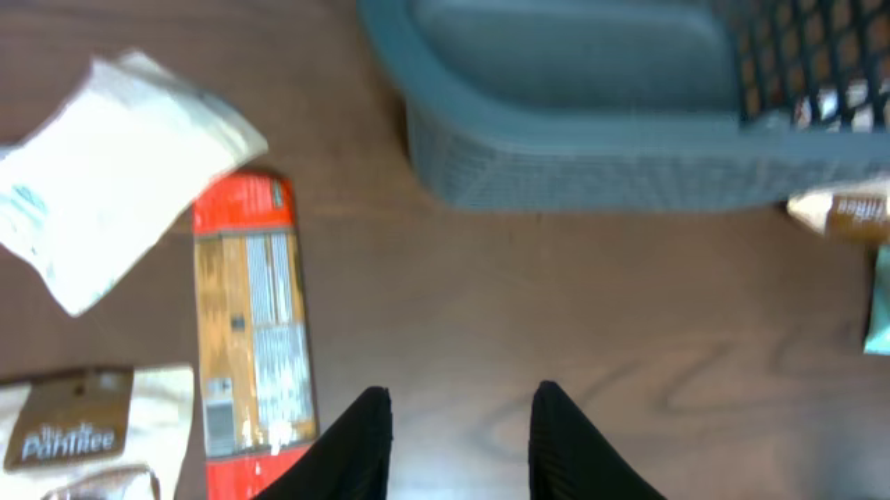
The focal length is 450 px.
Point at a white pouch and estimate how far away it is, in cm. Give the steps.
Pixel: (143, 138)
Edge pixels: (21, 257), (196, 89)
Span in the image = sqrt((196 - 21)^2 + (257 - 89)^2) = 243 px
Actual span: about 20.1 cm
Depth = focal length * actual span / span in the image = 450 * 20.1 / 243 = 37.2 cm
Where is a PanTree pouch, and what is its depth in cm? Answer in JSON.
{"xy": [98, 422], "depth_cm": 34.4}
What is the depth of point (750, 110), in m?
0.473
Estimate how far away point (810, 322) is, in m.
0.496
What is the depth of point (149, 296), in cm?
39.0
